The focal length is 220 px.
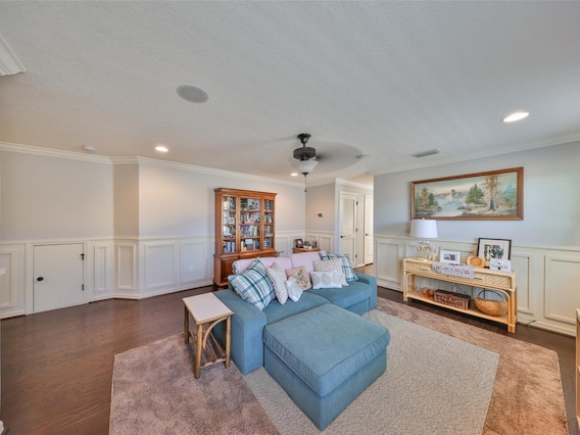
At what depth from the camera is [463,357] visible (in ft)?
7.38

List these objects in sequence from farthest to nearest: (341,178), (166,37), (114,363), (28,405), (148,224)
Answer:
(341,178) → (148,224) → (114,363) → (28,405) → (166,37)

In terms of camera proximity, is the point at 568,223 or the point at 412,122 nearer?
the point at 412,122

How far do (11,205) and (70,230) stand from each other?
69 cm

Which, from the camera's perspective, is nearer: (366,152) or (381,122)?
(381,122)

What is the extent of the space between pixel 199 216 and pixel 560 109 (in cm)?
486

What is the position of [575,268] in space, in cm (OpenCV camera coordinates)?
(336, 60, 274)

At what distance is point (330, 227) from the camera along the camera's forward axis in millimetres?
5552

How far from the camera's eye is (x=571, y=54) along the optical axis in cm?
141

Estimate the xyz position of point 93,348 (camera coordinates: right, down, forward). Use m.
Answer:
(-2.11, 1.40, 2.21)

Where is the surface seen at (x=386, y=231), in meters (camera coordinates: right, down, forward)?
(1.87, 0.27, 4.35)

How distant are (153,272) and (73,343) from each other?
1483 mm

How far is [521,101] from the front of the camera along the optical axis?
6.36 feet

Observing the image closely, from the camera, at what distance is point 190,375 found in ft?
6.19

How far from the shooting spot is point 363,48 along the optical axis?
1290mm

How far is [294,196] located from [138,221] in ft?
12.0

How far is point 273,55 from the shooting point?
133cm

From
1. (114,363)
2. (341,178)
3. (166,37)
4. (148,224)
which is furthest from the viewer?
(341,178)

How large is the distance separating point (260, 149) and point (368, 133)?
1.42 metres

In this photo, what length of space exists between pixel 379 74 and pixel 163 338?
3296 mm

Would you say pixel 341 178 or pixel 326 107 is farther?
pixel 341 178

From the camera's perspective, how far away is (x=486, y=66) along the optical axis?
58.5 inches

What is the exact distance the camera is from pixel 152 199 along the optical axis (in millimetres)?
3671
